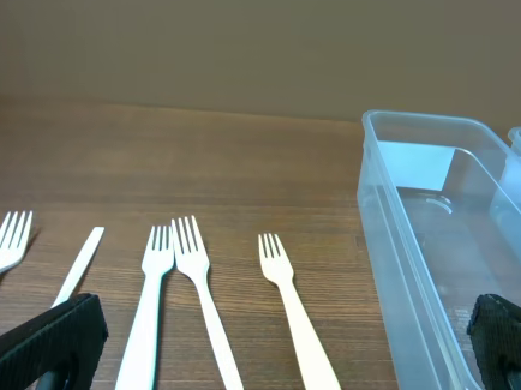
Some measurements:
> Determine whether the container at 473,229 must move left or right to become horizontally centred in the image.
left
> Going sideways, which direction moves the gripper toward the white plastic fork at 4,257: right or left?
left
